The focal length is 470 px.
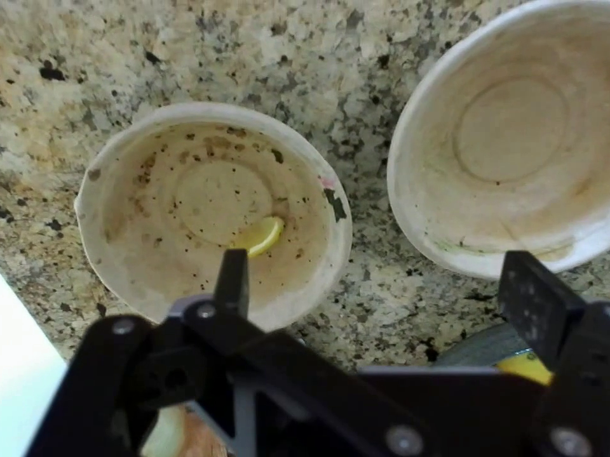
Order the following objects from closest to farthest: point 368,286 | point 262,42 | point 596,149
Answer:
point 262,42 → point 596,149 → point 368,286

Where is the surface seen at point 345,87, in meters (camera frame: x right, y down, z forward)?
(0.031, -0.106, 0.352)

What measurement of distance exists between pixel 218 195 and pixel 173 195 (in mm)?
39

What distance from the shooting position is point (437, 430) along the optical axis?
82mm

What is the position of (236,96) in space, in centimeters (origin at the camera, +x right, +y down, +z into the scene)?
(-5.2, -10.0, 35.3)

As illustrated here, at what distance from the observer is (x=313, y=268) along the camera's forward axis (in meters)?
0.386

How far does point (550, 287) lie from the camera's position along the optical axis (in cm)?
13.4

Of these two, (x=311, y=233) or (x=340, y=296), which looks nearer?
(x=311, y=233)

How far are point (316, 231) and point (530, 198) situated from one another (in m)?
0.180

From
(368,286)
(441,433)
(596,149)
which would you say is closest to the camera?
(441,433)

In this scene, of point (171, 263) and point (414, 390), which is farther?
point (171, 263)

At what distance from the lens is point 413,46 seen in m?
0.338

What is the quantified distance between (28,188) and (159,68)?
160 mm

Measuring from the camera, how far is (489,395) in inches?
3.58

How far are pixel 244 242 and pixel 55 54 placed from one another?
0.668 feet

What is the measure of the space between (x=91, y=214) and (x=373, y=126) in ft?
0.736

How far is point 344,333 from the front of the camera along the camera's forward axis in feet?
1.583

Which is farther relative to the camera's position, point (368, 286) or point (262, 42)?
point (368, 286)

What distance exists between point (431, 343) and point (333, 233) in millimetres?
210

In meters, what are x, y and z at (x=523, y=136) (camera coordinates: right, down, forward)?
(0.171, -0.073, 0.372)

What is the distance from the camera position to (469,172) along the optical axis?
38.7cm

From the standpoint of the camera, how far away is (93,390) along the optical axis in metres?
0.086

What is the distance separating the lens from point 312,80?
34.9cm
